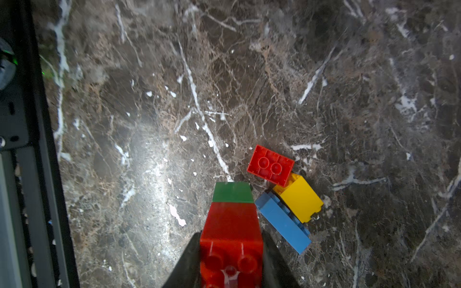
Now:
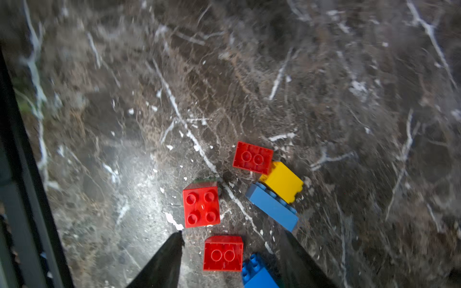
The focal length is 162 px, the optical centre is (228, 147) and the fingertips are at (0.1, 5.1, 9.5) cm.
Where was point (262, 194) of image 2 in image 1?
[274, 207]
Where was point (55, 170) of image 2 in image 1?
[69, 142]
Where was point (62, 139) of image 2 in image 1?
[79, 112]
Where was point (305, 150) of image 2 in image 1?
[330, 166]
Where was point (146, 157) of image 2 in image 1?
[158, 144]
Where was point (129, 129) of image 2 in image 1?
[145, 112]
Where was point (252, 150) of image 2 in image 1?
[271, 157]
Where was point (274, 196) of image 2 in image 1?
[287, 212]
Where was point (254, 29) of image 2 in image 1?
[294, 20]
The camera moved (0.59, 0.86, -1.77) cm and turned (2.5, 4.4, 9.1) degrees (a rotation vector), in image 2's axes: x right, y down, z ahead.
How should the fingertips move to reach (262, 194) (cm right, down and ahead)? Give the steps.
Same point in image 1: (274, 207)
Lens distortion: small
Without the rotation = (274, 207) rotated by (-2.5, -4.4, -9.1) degrees = (271, 207)
Shift in y = 207 - 194 = 13 px
Pixels from centre = 207 - 147 = 60 px
Depth = (focal length · move down - pixels from centre · move ahead) / shift = (162 · 0.86 - 60 · (-1.77)) / 13 = (139.32 - (-106.2)) / 13 = 245.52 / 13 = 18.9 cm
Right of the camera ≈ 4.0 cm
Down from the camera ≈ 5.0 cm
From the fingertips = (right, down, depth) - fingertips = (4.0, 5.0, 18.9) - (0.1, 5.1, 9.5) = (3.9, -0.1, 9.4) cm
Between the fingers? no
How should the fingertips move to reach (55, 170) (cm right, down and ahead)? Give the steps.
Same point in image 1: (69, 142)
Lens distortion: small
Without the rotation = (69, 142) rotated by (-2.5, -4.4, -9.1) degrees = (44, 177)
Shift in x = 44 - 55 = -11 px
Pixels from centre = 44 - 228 = -184 px
Depth = (focal length · move right - pixels from centre · move ahead) / shift = (162 · 0.59 - (-184) · (-1.77)) / (-11) = (95.58 - 325.68) / (-11) = -230.1 / (-11) = 20.9 cm
Right of the camera ≈ -22.4 cm
Down from the camera ≈ 2.7 cm
From the fingertips = (right, down, depth) - fingertips = (-22.4, 2.7, 20.9) - (0.1, 5.1, 9.5) = (-22.5, -2.4, 11.4) cm
Between the fingers? no
